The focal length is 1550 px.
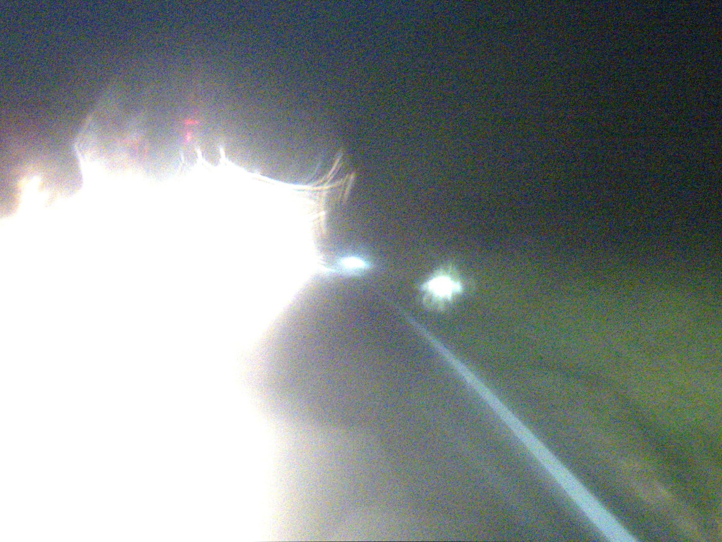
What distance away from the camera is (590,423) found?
12.9 meters

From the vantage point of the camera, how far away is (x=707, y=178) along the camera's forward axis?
26.2m

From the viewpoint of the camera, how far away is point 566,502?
30.4 feet

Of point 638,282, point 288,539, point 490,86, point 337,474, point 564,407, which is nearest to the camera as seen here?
point 288,539

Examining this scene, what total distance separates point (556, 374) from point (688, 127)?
34.9 feet

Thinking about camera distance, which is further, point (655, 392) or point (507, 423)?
point (655, 392)

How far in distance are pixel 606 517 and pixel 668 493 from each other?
0.89m

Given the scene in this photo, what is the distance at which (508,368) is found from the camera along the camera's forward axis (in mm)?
18821

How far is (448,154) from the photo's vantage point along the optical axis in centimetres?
7077

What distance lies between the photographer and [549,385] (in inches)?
654

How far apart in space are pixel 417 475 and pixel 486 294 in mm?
26358

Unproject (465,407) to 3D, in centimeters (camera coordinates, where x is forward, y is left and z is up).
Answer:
(1479, -100, -129)

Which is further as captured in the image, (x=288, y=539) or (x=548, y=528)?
(x=548, y=528)

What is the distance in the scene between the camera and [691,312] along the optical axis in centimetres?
1940

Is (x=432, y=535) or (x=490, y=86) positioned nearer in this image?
(x=432, y=535)

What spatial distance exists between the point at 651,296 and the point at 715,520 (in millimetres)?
13766

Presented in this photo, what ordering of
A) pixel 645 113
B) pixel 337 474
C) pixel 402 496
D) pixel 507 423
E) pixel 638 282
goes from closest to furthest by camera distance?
1. pixel 402 496
2. pixel 337 474
3. pixel 507 423
4. pixel 638 282
5. pixel 645 113

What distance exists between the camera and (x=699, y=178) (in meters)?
26.2

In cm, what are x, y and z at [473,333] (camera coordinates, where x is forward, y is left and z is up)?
(2495, -181, -100)

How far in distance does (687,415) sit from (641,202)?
18416mm

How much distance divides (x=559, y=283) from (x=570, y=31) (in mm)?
5097

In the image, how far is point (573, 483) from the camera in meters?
9.91

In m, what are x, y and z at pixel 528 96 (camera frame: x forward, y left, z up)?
(51.79, -5.61, 5.82)
